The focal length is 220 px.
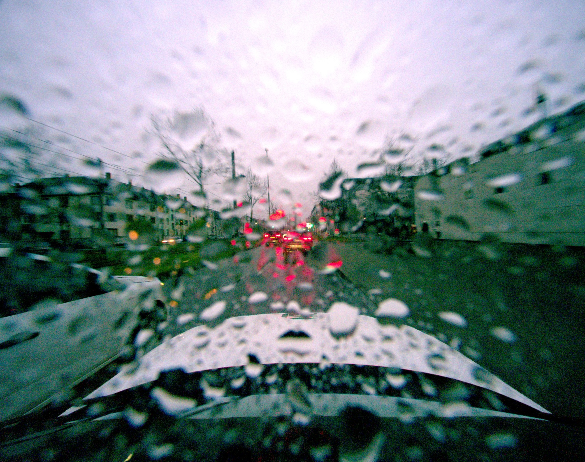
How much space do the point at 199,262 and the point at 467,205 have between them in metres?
18.4

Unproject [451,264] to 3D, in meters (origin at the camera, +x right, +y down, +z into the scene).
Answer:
(5.50, 1.22, 7.78)

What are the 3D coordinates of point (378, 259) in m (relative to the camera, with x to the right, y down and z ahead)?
(3.74, 1.35, 9.96)

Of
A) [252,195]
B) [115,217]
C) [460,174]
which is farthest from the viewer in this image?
[115,217]

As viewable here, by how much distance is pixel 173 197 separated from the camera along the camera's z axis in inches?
1103

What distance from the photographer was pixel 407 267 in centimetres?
777

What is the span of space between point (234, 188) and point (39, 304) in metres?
18.1

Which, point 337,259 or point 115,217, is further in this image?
point 115,217

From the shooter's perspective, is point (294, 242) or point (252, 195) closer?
point (294, 242)

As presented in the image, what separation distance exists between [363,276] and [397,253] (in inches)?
220

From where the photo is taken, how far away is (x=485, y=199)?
14.5m

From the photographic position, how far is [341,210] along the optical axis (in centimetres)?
3175

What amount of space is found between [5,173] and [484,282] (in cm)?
2345

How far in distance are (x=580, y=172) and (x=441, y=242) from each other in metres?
8.20

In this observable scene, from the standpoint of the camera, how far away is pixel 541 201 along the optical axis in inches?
441

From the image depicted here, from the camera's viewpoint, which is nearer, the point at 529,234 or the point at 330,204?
the point at 529,234

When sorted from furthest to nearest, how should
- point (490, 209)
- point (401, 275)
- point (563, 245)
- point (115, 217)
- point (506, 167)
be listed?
point (115, 217), point (490, 209), point (506, 167), point (563, 245), point (401, 275)

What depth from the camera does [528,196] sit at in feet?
38.7

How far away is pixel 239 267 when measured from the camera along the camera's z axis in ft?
30.3

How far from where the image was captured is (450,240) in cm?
1773

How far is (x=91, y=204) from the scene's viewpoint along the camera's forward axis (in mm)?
42206

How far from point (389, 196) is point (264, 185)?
17923 mm

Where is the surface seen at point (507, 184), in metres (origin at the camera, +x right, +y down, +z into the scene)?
(12.47, -2.67, 12.96)
